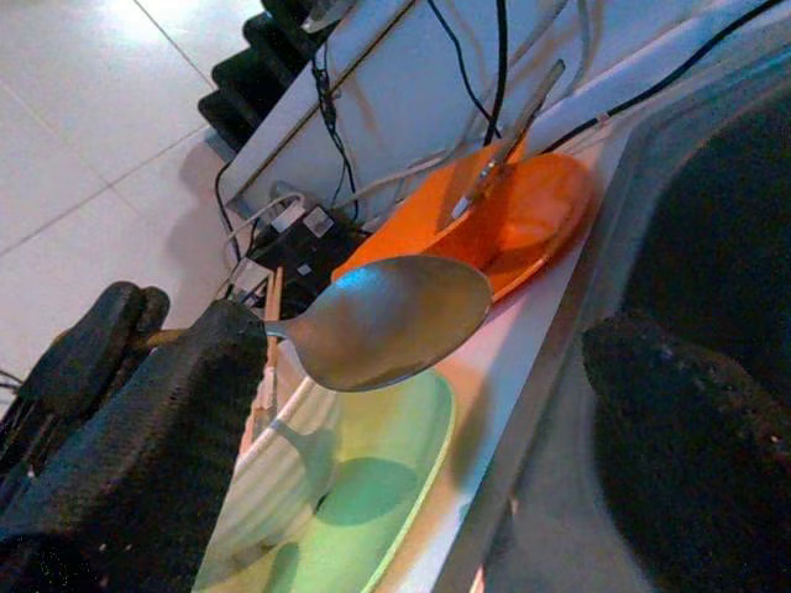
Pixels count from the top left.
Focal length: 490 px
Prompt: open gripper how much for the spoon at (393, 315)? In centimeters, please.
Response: ~6.0 centimeters

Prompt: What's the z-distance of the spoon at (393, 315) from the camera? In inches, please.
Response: ~6.0 inches

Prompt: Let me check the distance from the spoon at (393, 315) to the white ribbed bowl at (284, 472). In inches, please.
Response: ~4.3 inches

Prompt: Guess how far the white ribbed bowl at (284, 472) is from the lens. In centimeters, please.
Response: ~21.8 centimeters

